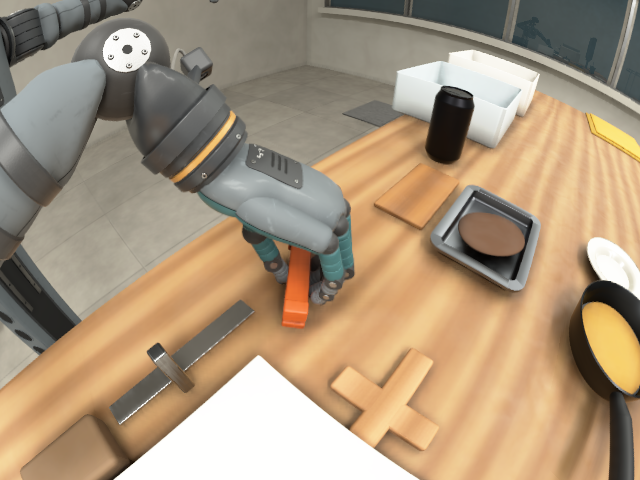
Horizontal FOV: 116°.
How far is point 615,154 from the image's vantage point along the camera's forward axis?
645mm

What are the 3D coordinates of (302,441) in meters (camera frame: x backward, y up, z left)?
(-0.183, -0.136, 0.012)

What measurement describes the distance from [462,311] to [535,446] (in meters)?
0.15

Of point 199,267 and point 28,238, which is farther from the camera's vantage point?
point 28,238

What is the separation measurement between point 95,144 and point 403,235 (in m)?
3.00

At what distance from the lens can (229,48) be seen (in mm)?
2887

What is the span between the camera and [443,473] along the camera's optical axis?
0.18 m

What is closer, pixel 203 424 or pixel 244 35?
pixel 203 424

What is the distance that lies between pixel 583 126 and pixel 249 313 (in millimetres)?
1196

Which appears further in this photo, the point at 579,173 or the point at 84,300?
the point at 84,300

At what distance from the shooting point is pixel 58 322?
558 mm

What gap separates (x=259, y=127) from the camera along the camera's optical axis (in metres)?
2.33

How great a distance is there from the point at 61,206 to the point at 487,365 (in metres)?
2.39

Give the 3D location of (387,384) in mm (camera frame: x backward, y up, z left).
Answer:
(-222, -112, -52)

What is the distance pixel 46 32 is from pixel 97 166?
82.37 inches

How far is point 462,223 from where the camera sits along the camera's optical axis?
0.36m

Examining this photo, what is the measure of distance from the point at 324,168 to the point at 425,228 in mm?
174

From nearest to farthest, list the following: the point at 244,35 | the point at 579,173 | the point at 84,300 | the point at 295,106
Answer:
1. the point at 579,173
2. the point at 84,300
3. the point at 295,106
4. the point at 244,35

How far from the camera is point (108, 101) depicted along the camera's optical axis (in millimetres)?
127

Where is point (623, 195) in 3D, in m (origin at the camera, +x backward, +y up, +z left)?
(-0.471, 0.101, -0.685)

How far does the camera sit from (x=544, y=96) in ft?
3.20

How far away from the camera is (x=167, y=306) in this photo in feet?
0.91

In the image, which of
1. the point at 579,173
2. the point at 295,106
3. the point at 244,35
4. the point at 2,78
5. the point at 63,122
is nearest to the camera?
the point at 63,122
